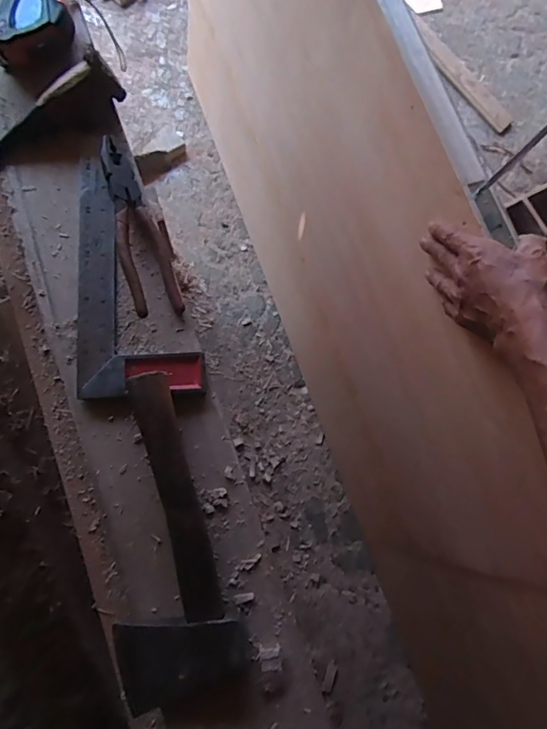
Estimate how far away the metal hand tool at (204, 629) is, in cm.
44.1
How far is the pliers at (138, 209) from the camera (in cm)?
50.0
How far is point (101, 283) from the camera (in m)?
0.49
